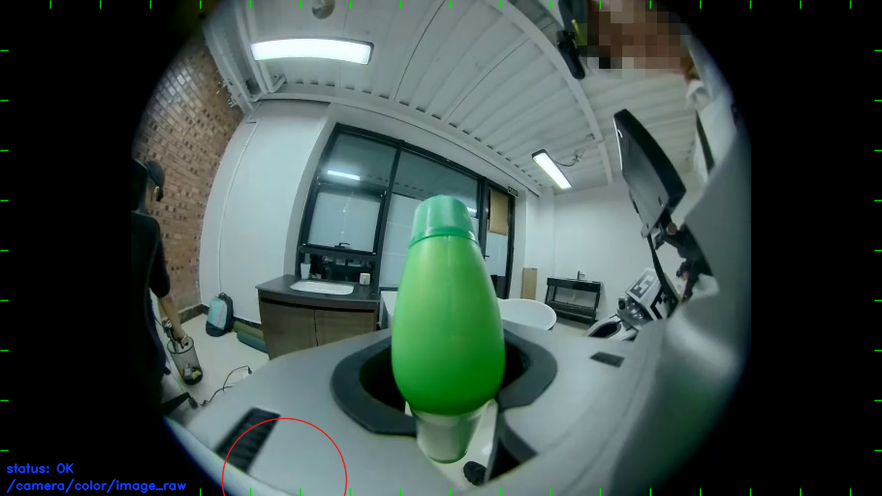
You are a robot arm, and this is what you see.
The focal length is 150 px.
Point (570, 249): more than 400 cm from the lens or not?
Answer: no
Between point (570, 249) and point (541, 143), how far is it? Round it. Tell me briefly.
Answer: It's about 209 cm.
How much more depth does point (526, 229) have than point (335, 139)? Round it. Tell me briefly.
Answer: Depth difference is 125 cm.
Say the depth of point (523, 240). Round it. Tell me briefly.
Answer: 268 cm.
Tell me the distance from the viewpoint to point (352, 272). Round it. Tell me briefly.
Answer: Depth: 154 cm.
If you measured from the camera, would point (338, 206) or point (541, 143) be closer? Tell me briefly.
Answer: Point (338, 206) is in front.
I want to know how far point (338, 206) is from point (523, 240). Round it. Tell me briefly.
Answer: I'd say 308 cm.
